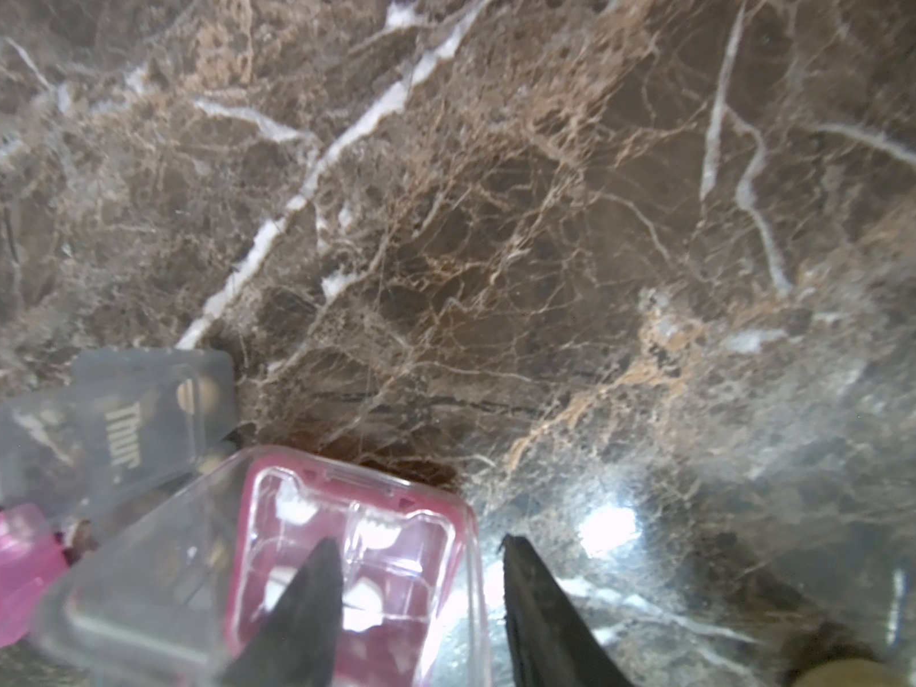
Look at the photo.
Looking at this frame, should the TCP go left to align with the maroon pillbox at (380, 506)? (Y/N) Y
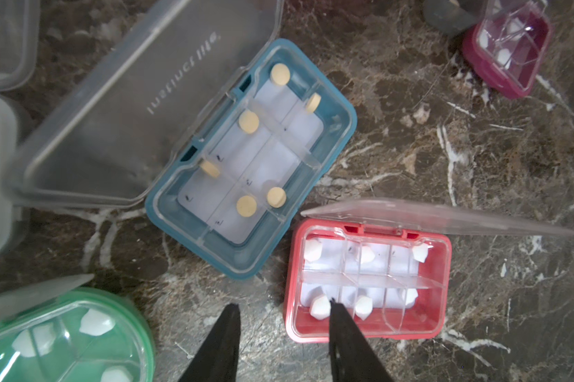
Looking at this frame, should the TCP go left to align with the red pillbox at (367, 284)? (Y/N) N
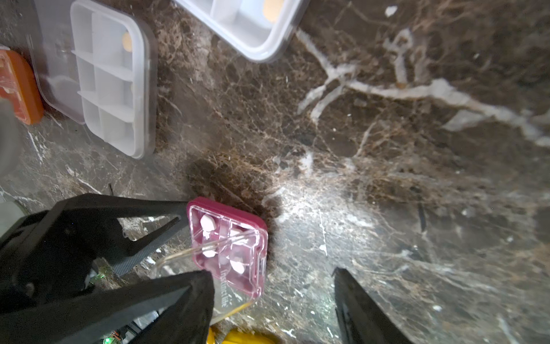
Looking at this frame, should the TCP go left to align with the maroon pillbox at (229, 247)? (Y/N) Y
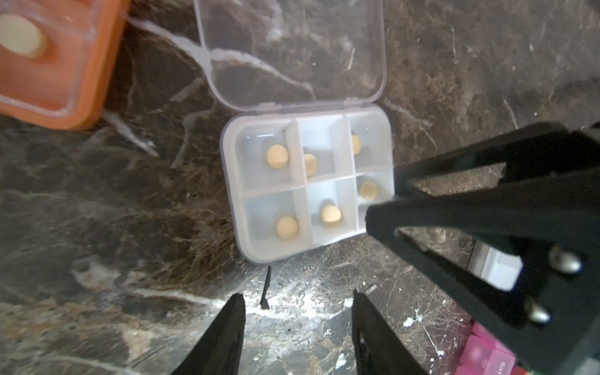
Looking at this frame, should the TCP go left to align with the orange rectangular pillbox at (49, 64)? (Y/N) Y
